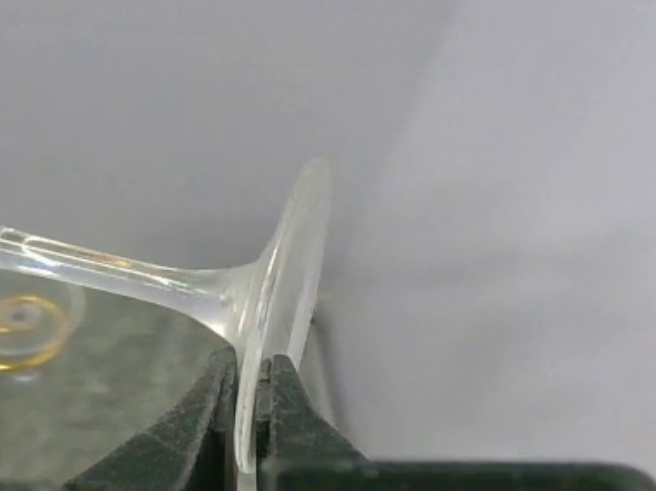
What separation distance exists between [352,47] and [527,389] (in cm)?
29.2

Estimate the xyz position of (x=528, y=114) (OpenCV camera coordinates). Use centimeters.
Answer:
(12.5, -8.2, 44.2)

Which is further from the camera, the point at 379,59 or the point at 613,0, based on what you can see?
the point at 379,59

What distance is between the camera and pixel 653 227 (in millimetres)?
344

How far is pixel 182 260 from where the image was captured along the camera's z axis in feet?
2.42

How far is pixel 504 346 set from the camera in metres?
0.46

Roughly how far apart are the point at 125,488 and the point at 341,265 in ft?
2.21

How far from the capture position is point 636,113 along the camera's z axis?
359mm

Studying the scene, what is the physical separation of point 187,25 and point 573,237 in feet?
1.04

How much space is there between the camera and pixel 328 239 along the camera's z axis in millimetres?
727

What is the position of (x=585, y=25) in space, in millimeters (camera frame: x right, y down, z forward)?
(143, -122, 394)

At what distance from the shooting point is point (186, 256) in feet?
2.40

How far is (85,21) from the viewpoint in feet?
1.63

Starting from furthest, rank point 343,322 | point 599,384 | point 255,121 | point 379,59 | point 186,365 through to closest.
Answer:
1. point 343,322
2. point 186,365
3. point 255,121
4. point 379,59
5. point 599,384

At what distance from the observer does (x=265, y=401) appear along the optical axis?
4.29 inches

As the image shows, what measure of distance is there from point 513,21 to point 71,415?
0.50m

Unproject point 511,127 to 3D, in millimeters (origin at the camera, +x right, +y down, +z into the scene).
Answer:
(119, -77, 460)

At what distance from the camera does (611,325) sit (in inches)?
14.48

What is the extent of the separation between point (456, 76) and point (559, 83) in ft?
0.41

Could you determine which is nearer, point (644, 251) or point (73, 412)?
point (644, 251)

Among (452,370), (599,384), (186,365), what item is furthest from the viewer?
(186,365)

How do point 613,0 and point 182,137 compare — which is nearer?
point 613,0

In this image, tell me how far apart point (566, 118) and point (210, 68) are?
0.916 feet
